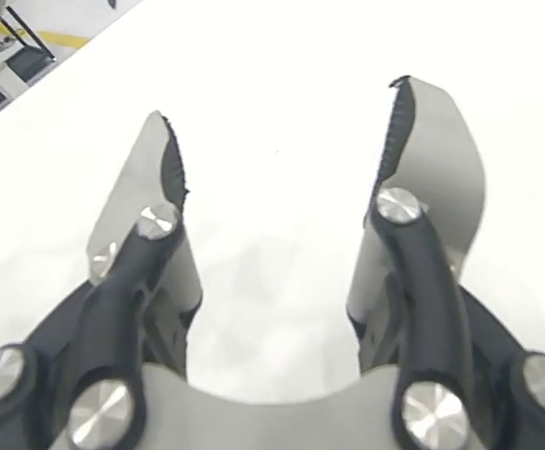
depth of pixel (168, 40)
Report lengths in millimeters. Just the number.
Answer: 433
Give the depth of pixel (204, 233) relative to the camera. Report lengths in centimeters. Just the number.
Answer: 26.9
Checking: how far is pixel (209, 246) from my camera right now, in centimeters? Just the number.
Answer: 26.2
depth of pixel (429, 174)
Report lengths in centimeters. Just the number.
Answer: 9.5
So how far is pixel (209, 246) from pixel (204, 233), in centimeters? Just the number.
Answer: 1.1
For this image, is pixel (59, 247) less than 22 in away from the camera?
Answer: Yep
